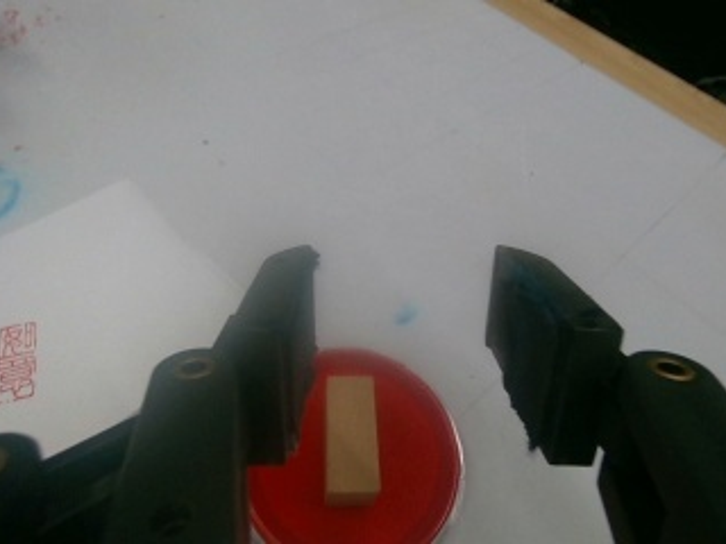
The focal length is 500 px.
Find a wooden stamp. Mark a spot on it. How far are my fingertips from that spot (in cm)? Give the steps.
Where the fingertips would meet: at (403, 300), depth: about 11.2 cm
Wooden stamp: at (348, 443), depth: about 14.5 cm
Forward = object depth - fingertip depth = 14.5 - 11.2 = 3.3 cm
Right of the fingertips: about -1.4 cm
Down from the fingertips: about 4.4 cm
Distance = sqrt(forward^2 + right^2 + down^2) = sqrt(3.3^2 + (-1.4)^2 + 4.4^2) = 5.7 cm
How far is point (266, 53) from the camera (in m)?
0.321
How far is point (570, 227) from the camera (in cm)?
26.5
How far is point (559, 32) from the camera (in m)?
0.426
